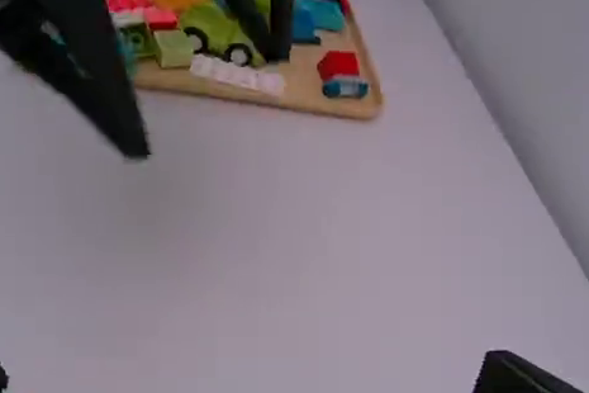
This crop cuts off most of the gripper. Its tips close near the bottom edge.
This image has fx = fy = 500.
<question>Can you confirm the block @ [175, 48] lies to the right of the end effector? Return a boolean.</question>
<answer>false</answer>
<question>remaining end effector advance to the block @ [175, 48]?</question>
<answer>~426 mm</answer>
